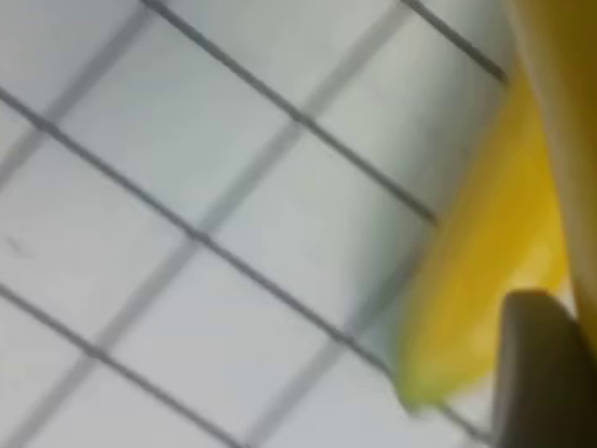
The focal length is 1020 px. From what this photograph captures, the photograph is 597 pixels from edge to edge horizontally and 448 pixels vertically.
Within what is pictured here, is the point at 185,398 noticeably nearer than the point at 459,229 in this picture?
No

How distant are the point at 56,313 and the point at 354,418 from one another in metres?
0.081

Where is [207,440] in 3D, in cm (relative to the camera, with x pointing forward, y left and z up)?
(26.7, 2.3, -5.5)

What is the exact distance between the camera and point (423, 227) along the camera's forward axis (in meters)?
0.263

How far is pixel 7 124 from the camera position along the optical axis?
24.9 cm

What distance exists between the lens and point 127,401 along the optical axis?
10.38 inches

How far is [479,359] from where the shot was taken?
24.3 centimetres

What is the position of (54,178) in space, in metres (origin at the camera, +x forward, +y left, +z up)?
(0.252, 0.059, 0.011)

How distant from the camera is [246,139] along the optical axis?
25.5 cm

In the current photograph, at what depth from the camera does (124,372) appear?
0.262 metres

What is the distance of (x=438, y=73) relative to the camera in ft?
0.842

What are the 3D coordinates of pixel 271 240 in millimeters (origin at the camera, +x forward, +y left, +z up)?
(260, 7, -4)

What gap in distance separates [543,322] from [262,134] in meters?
0.161

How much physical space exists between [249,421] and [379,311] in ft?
0.144

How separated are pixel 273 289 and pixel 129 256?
0.121 ft

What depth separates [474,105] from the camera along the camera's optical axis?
259mm

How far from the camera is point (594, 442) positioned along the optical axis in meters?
0.071

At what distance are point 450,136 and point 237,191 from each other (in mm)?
56

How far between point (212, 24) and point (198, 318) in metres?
0.074
